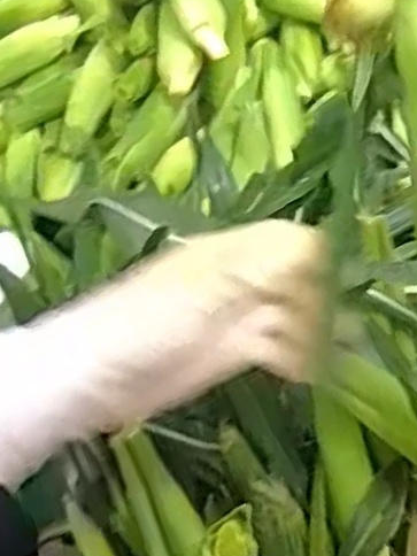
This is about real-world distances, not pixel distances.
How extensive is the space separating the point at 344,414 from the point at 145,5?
750 millimetres

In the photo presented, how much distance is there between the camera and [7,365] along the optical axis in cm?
35.4

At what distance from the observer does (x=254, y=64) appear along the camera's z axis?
1.020m

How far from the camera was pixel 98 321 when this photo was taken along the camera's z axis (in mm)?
351

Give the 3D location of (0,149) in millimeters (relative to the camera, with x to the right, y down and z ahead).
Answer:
(-290, -184, 1119)

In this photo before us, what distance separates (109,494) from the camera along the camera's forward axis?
50.6 centimetres

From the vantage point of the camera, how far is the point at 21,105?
110.2 centimetres

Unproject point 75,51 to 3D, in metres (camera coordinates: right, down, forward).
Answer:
(-0.196, -0.332, 1.123)

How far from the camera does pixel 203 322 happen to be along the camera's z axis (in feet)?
1.097

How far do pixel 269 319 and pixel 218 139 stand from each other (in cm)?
63.3

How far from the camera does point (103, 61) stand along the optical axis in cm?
107.0

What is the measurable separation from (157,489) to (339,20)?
27.8cm

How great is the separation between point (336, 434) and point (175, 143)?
24.29 inches

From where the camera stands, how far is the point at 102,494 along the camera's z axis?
0.510 meters

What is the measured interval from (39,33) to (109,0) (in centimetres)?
11.3

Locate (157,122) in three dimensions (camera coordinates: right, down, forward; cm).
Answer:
(-6.7, -20.7, 102.2)

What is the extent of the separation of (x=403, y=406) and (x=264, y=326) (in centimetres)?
11.0

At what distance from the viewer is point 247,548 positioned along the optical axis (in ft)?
1.442
